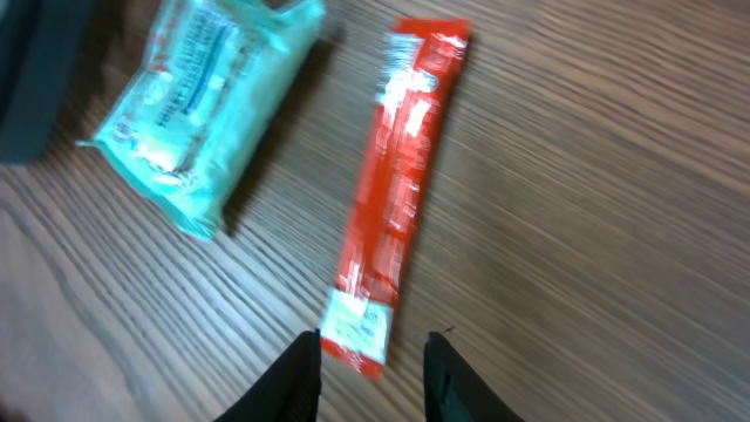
Prompt: Suppose you drive the end effector forward by 24 centimeters. Would you still come up short of the barcode at <402, 45>?
Response: No

Prompt: What move in the gripper's own frame would carry the fingertips to the red stick packet at <425, 50>, in cm?
Response: right 2.2, then up 6.6, then forward 9.9

Prompt: how far is the teal wipes pack at <178, 135> in front of gripper along the direction its pointing
I need it in cm.
Response: 10.1

Prompt: how much to nudge the hand left or right for the barcode at <402, 45>
I need it in cm.
Response: right 1.3

Prompt: Say the move that gets the fingers lined up with the teal wipes pack at <178, 135>. I need it in cm.
Response: left 9.0, then up 3.0

